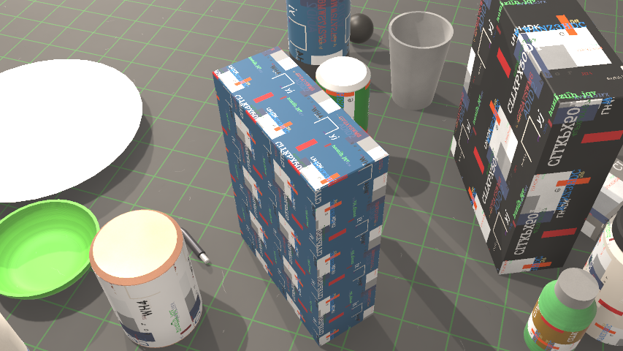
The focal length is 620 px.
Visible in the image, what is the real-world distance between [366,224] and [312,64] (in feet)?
1.129

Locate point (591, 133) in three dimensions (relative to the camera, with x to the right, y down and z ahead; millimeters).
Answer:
(208, -31, 462)

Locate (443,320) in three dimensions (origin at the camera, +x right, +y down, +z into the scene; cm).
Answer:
(12.0, 13.2, 56.5)

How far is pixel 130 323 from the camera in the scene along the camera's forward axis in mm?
522

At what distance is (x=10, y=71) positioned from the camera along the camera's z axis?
2.577ft

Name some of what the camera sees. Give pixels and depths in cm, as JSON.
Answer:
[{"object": "ball", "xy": [361, 28], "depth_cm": 81.7}, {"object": "cup", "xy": [417, 62], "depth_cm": 69.2}, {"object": "bottle", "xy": [562, 314], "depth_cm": 49.0}, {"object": "bowl", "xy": [40, 248], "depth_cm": 62.4}]

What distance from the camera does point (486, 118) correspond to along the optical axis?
584 mm

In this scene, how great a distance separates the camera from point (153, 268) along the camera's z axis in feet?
1.569

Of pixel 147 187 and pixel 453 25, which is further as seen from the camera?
pixel 453 25

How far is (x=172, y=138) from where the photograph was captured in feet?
2.401

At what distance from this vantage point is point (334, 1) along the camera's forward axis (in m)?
0.694

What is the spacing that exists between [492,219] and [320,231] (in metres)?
0.237

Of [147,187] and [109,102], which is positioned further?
[109,102]

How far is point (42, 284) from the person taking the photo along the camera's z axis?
1.957 feet

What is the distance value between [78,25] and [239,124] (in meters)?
0.531

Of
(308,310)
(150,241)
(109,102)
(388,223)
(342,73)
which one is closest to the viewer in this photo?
(150,241)

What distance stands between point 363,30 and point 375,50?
3.4cm

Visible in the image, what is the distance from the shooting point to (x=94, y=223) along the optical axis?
61.2cm
